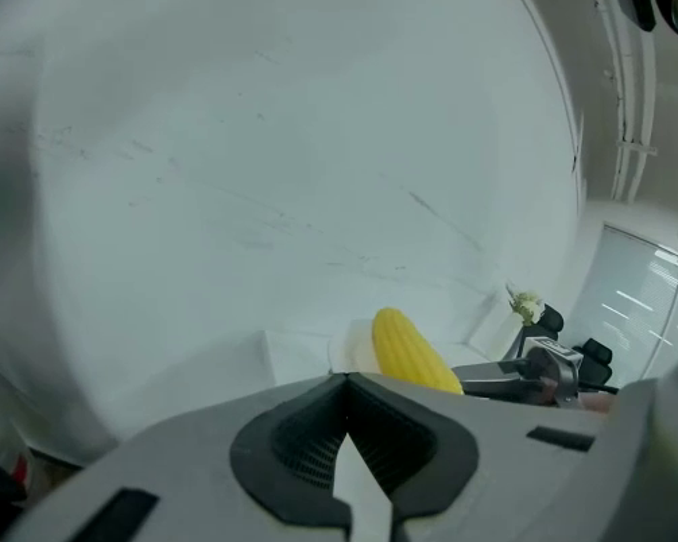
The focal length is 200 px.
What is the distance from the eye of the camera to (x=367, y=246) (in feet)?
1.149

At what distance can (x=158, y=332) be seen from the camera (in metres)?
0.248

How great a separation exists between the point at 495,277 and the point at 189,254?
2.847 feet

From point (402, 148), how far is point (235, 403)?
15.08 inches

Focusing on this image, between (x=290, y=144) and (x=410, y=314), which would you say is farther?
(x=410, y=314)

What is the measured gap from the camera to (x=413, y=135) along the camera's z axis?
304 millimetres

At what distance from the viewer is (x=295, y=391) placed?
85mm

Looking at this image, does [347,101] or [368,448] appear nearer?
[368,448]

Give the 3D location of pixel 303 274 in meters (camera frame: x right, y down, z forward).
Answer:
(-0.056, 0.005, 0.321)

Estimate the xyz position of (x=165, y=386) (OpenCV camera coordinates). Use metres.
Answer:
(-0.324, 0.213, 0.278)

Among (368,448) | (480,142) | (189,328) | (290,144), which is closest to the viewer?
(368,448)

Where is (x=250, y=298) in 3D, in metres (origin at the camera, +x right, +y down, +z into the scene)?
(-0.137, 0.042, 0.296)

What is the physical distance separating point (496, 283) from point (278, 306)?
783 millimetres

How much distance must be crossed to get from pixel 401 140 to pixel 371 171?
0.080 meters

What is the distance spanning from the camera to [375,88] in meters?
0.249

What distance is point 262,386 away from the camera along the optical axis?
0.370m

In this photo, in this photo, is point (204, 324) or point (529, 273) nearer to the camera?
point (204, 324)

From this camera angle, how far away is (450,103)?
1.003ft

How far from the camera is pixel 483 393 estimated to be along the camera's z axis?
15.8 cm

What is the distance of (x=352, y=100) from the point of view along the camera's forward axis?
246mm

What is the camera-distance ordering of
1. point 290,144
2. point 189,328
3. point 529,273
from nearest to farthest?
point 290,144 → point 189,328 → point 529,273

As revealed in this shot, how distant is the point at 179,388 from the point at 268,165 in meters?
0.420

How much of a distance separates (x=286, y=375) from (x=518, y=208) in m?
0.831
